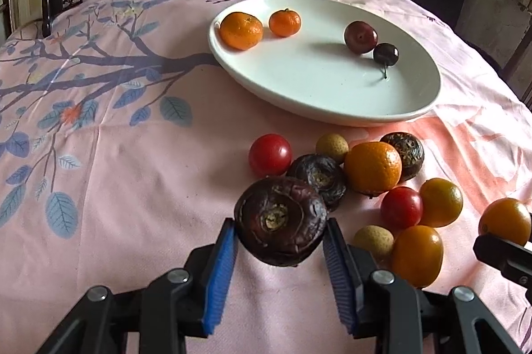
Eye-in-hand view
Horizontal direction for moving the small tan fruit located at <375, 239> to the dark brown fruit located at <280, 214>? (left/right)
Answer:
Left
Is the white plate located at <307, 72> down or up from the dark brown fruit located at <280, 214> as it appears in the image?
Answer:
Up
When the white plate located at <307, 72> is moved to the small tan fruit located at <375, 239>, is the motion up or down in the image?
Answer:
Down
So the gripper opens to 5cm. Is the dark brown fruit located at <280, 214> narrow enough for it? Return a boolean.
Answer:
True
